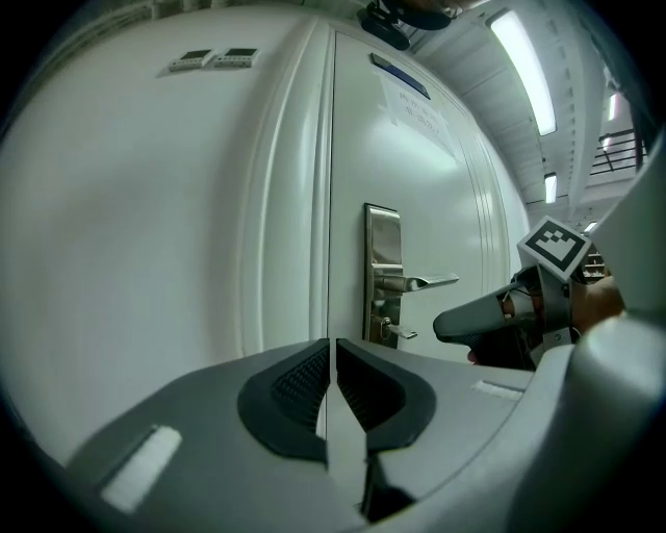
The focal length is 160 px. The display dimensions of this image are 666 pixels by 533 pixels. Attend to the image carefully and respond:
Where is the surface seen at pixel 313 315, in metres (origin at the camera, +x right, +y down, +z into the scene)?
(-0.026, 0.069, 0.200)

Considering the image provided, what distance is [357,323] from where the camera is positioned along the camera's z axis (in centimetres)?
23.2

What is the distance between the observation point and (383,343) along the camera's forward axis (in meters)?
0.239

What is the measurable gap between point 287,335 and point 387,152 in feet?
1.208

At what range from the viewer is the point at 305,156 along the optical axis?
193mm

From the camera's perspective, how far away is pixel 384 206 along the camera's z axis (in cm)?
25.9

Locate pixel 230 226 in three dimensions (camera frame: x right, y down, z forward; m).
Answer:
(-0.122, -0.045, 0.165)

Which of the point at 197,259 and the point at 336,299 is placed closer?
the point at 197,259

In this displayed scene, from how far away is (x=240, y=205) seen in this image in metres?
0.168

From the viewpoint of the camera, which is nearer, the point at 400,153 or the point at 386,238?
the point at 386,238

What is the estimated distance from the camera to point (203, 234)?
15.3 cm

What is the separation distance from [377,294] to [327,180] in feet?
0.617

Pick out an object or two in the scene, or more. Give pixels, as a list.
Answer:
- key (401,334)

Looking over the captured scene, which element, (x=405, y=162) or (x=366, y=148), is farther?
(x=405, y=162)

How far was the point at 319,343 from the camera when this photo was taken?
0.324 feet

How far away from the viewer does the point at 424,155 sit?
321 mm

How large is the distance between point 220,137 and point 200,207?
4.26 inches

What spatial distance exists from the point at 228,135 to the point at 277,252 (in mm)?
187
